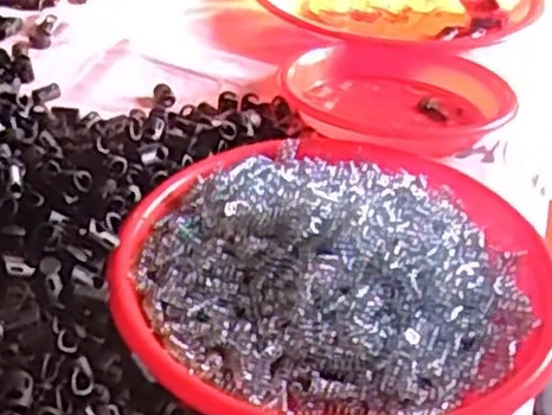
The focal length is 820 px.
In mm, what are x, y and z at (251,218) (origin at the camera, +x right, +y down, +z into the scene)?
(-13, 6, 435)

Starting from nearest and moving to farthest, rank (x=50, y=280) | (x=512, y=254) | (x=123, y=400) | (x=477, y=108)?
(x=123, y=400) → (x=50, y=280) → (x=512, y=254) → (x=477, y=108)

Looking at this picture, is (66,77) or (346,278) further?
(66,77)

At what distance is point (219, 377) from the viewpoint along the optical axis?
0.379 meters

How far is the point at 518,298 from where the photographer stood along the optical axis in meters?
0.422

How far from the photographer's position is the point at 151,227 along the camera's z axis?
453 millimetres

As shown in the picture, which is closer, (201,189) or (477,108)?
(201,189)

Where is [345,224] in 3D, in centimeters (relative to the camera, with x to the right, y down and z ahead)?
(3.6, 0.9, 42.6)

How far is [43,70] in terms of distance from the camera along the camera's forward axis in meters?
0.631

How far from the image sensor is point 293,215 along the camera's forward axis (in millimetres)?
432

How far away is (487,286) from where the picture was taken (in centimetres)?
42.6

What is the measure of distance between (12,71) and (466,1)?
428 mm

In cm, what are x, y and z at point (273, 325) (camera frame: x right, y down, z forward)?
(-0.2, 5.6, 39.4)

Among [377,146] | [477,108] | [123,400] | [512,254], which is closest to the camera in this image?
[123,400]

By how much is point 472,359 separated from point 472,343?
11 millimetres

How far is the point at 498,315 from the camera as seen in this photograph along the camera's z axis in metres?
0.414

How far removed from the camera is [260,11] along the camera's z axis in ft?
2.366

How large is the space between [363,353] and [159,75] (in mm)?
326

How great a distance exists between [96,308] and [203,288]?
5.4 centimetres

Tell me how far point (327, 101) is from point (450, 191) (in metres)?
0.153

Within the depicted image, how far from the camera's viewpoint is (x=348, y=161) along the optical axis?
0.502 m

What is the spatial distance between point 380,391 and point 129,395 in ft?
0.370

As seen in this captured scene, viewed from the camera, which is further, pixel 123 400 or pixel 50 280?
pixel 50 280
